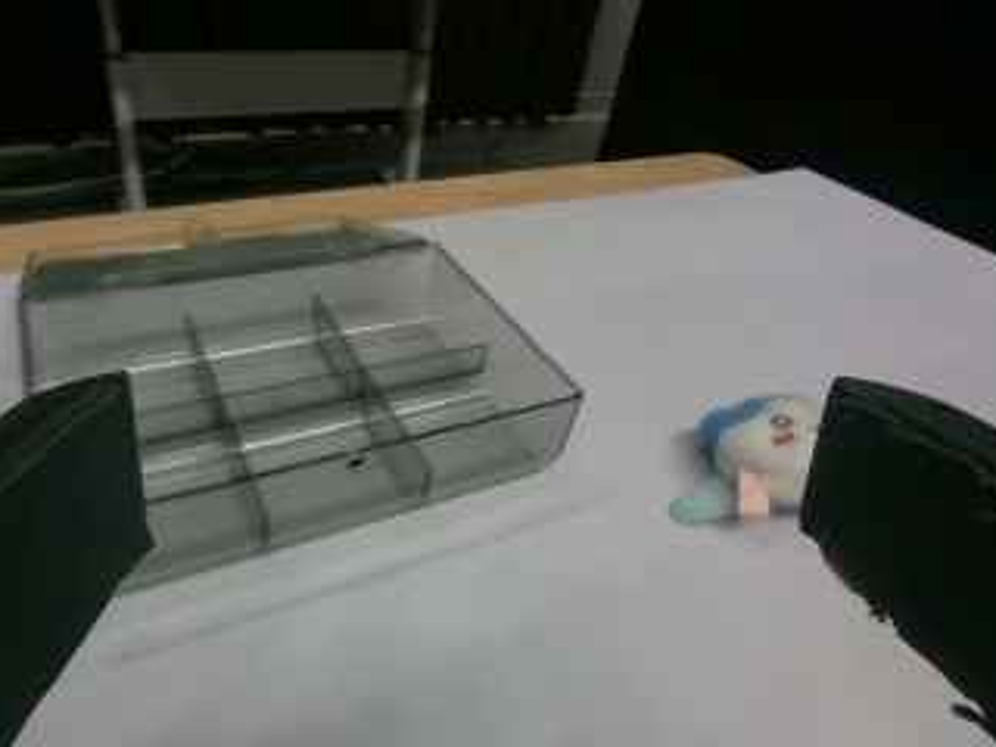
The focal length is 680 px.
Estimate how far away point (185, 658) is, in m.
0.200
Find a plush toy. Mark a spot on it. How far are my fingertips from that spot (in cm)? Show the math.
Where the fingertips would meet: pixel (465, 418), depth ≈ 11.4 cm
Plush toy: pixel (757, 434), depth ≈ 26.7 cm
Forward = object depth − fingertip depth = 26.7 − 11.4 = 15.3 cm
Right of the fingertips ≈ 12.9 cm
Down from the fingertips ≈ 1.6 cm
Straight-line distance = √(forward² + right² + down²) = √(15.3² + 12.9² + 1.6²) = 20.1 cm
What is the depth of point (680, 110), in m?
1.468
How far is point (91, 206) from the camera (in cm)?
180.9
